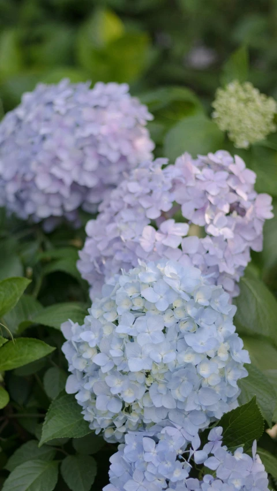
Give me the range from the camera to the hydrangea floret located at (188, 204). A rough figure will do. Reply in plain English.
The hydrangea floret located at (188, 204) sits 71 centimetres from the camera.
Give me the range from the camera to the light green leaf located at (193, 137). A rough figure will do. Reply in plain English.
The light green leaf located at (193, 137) sits 85 centimetres from the camera.
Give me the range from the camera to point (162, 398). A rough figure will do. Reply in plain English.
Point (162, 398) sits 62 centimetres from the camera.
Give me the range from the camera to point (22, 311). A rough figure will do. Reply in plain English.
Point (22, 311) sits 75 centimetres from the camera.
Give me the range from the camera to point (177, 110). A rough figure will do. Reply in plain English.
Point (177, 110) sits 99 centimetres from the camera.
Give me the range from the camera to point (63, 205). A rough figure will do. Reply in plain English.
Point (63, 205) sits 86 centimetres from the camera.
